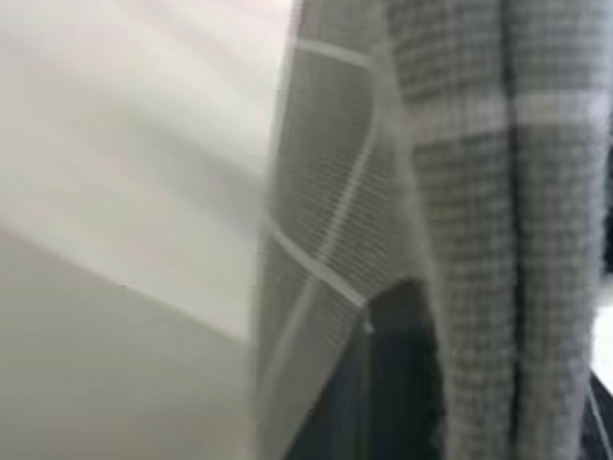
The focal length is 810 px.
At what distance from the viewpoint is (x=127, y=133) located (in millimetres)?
304

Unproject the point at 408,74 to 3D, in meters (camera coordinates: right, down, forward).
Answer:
(0.008, -0.012, 0.060)

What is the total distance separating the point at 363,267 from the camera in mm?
110

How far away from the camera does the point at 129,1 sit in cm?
40.5

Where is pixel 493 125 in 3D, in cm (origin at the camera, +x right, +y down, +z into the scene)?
(1.3, -0.8, 5.7)

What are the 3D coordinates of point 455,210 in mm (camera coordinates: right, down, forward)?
(11, -1, 59)

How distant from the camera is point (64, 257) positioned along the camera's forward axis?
22.8 centimetres

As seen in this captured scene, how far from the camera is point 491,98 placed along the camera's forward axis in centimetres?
5.7

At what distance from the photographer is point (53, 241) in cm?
23.1

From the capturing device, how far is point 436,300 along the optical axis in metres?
0.060

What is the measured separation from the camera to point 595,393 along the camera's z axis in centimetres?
6.9

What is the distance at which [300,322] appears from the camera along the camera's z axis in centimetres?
12.1
